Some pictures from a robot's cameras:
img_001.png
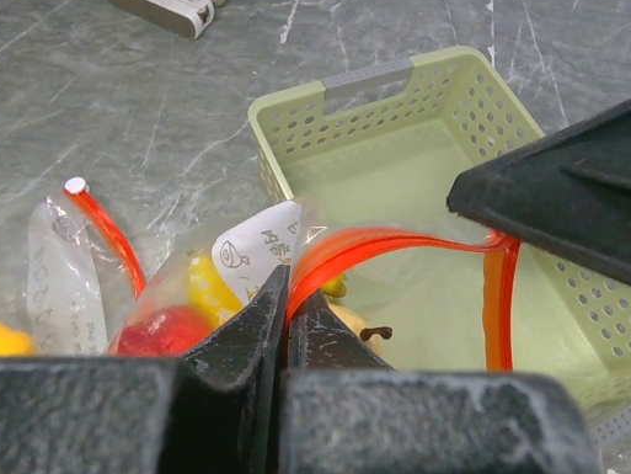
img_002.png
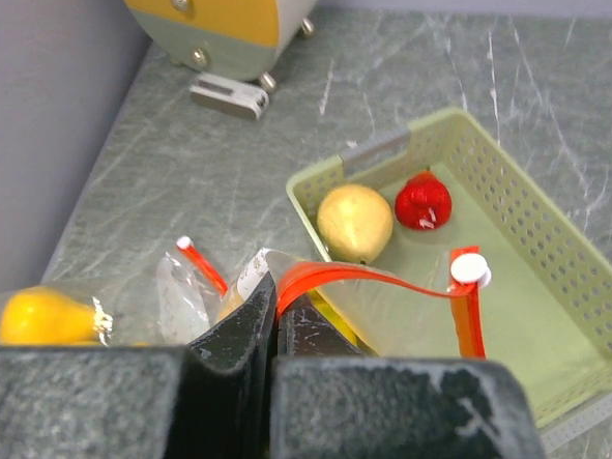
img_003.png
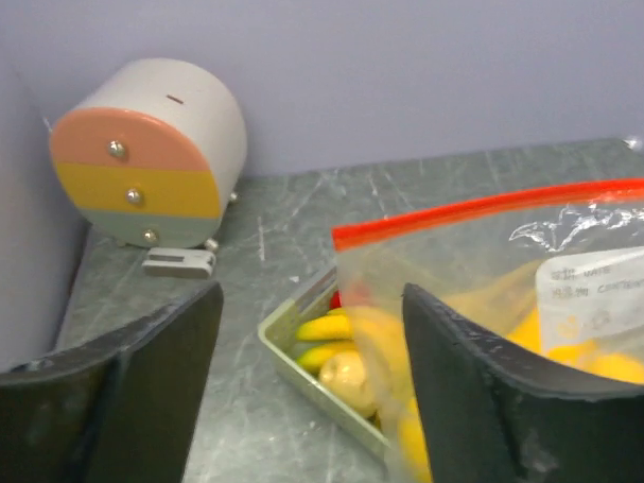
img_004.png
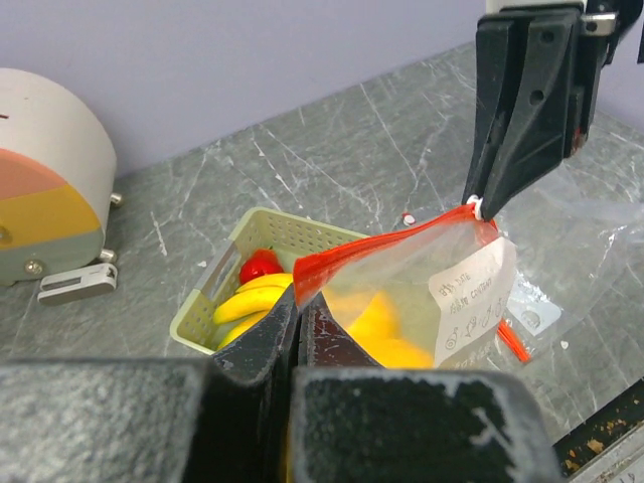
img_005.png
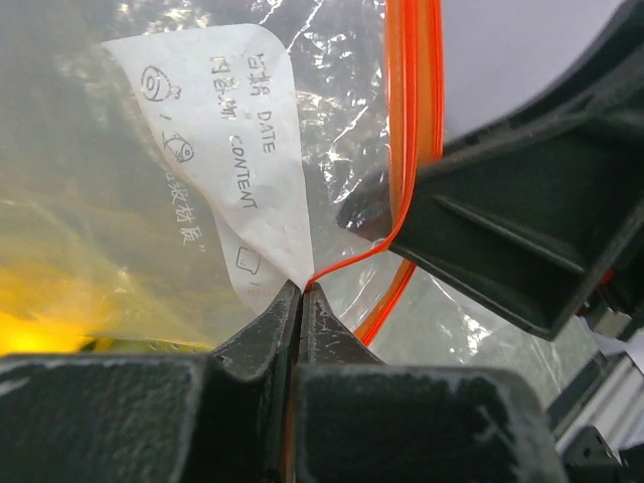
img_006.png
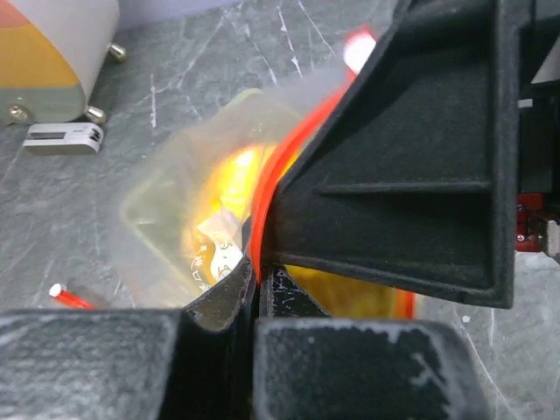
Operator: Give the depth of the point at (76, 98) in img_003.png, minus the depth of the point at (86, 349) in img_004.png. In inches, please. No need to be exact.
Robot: 5 inches
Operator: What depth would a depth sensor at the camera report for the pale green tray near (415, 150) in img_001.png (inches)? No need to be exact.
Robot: Around 18 inches
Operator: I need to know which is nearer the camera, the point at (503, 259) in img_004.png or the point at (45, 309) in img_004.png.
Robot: The point at (503, 259) in img_004.png
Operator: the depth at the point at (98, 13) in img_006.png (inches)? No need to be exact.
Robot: Around 17 inches
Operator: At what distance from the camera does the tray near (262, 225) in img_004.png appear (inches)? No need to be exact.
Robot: Around 22 inches
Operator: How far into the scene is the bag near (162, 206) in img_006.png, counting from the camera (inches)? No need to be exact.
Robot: Around 17 inches
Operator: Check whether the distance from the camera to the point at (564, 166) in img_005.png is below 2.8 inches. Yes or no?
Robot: No
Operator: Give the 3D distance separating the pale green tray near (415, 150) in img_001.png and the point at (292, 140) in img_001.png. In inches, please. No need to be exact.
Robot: Around 5 inches
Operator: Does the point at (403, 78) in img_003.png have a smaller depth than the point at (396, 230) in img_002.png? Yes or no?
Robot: No
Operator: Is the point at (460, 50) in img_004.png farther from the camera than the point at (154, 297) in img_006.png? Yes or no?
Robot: Yes
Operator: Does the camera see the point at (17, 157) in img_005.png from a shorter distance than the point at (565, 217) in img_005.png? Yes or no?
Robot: No
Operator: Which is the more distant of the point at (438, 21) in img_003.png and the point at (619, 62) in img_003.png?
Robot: The point at (619, 62) in img_003.png
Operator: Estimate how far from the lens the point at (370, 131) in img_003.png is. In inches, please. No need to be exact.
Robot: Around 31 inches
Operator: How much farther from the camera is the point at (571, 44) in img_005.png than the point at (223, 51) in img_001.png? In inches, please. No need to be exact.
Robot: 4 inches
